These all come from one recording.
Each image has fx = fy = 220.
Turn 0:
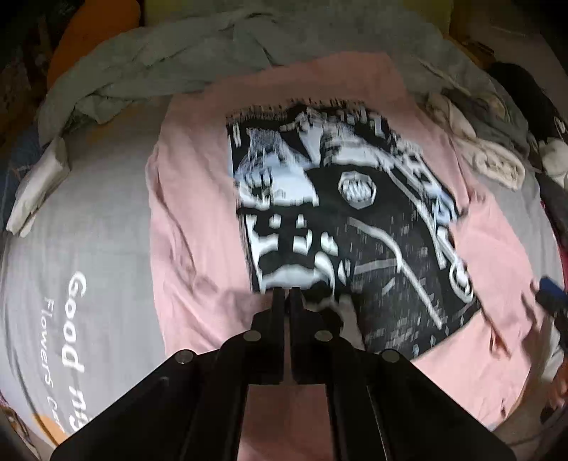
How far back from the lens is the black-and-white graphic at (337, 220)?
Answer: 17.8 cm or so.
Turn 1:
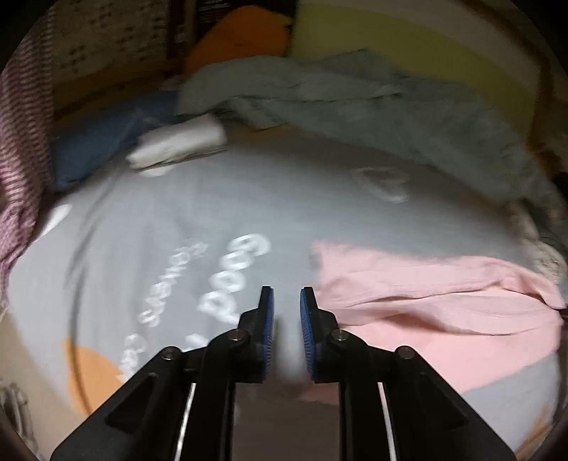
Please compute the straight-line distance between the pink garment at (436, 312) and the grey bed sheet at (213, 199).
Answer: roughly 27.9 cm
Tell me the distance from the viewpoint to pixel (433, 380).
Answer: It's roughly 4.7 cm from the lens.
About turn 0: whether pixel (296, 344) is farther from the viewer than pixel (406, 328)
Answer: No
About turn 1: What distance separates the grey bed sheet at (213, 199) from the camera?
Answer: That's 27.0 cm.
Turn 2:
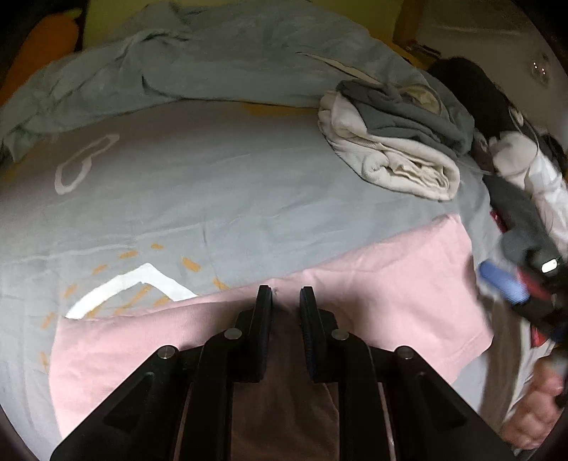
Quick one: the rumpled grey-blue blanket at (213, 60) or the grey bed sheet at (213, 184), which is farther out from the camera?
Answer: The rumpled grey-blue blanket, I'd say.
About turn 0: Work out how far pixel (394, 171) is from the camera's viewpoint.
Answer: About 21.0 cm.
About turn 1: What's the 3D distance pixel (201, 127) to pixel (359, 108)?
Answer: My estimate is 40.5 cm.
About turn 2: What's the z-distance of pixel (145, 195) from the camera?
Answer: Roughly 17.2 cm.
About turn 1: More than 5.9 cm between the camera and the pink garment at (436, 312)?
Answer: Yes
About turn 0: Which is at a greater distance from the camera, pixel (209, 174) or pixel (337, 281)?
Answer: Pixel (209, 174), by depth.
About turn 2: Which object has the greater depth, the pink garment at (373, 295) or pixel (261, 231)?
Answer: Pixel (261, 231) is the more distant one.
